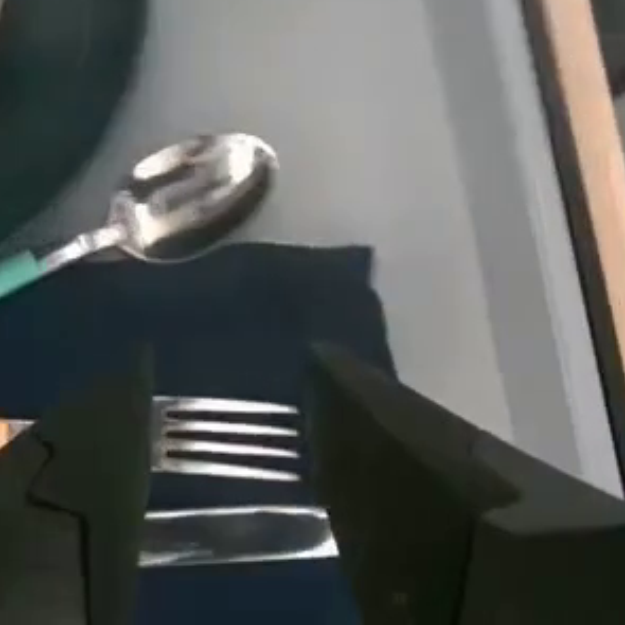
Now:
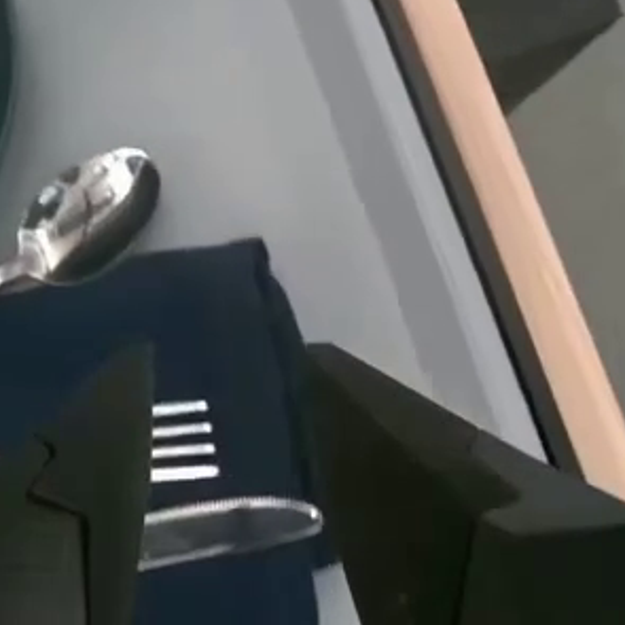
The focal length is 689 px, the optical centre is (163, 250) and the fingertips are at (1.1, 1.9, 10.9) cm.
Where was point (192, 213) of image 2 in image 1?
[298, 210]
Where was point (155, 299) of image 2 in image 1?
[254, 293]
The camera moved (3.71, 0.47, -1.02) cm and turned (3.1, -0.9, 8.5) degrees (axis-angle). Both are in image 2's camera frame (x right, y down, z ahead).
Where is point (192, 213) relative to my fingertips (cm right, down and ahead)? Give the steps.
In image 1: (298, 210)
Lens distortion: small
Without the rotation = (298, 210) rotated by (-3.1, 0.9, -8.5) degrees = (304, 227)
Shift in x = 304 - 192 = 112 px
Pixels from centre = 304 - 163 = 141 px
Depth = (focal length × move right - pixels from centre × move ahead) / shift = (689 × 3.71 - 141 × (-1.02)) / 112 = (2556.19 - (-143.82)) / 112 = 2700.01 / 112 = 24.1 cm
Right of the camera = (x - centre x) × depth / focal length = (192 - 163) × 24.1 / 689 = 1.0 cm
Down from the camera = (y - centre y) × depth / focal length = (213 - 250) × 24.1 / 689 = -1.3 cm
From the fingertips = (right, down, depth) - fingertips = (1.0, -1.3, 24.1) - (1.1, 1.9, 10.9) = (-0.1, -3.2, 13.2) cm
Would the fingertips close on that exact spot? no
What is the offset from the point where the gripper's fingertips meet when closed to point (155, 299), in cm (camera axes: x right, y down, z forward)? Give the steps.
In image 1: (254, 293)
Lens distortion: small
Without the rotation = (254, 293) rotated by (-3.1, 0.9, -8.5) degrees = (274, 316)
Shift in x = 274 - 155 = 119 px
Pixels from centre = 274 - 163 = 111 px
Depth = (focal length × move right - pixels from centre × move ahead) / shift = (689 × 3.71 - 111 × (-1.02)) / 119 = (2556.19 - (-113.22)) / 119 = 2669.41 / 119 = 22.4 cm
Right of the camera = (x - centre x) × depth / focal length = (155 - 163) × 22.4 / 689 = -0.3 cm
Down from the camera = (y - centre y) × depth / focal length = (299 - 250) × 22.4 / 689 = 1.6 cm
From the fingertips = (right, down, depth) - fingertips = (-0.3, 1.6, 22.4) - (1.1, 1.9, 10.9) = (-1.4, -0.3, 11.5) cm
Would the fingertips close on that exact spot? no
